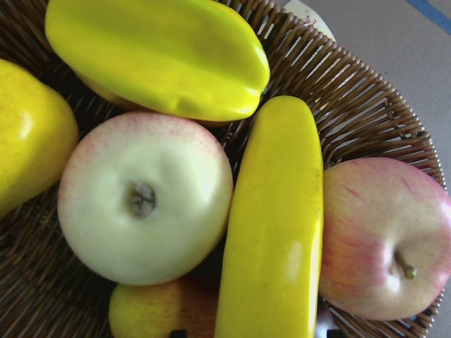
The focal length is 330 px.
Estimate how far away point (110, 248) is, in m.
0.123
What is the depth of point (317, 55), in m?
0.180
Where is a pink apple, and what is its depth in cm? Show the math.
Position in the image: (387, 211)
Edge pixels: (383, 320), (390, 159)
Span in the image = sqrt((390 - 383)**2 + (320 - 159)**2) = 161 px
Actual span ~ 7.6 cm
Depth = focal length * actual span / span in the image = 330 * 7.6 / 161 = 15.6 cm
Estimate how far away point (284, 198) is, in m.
0.131
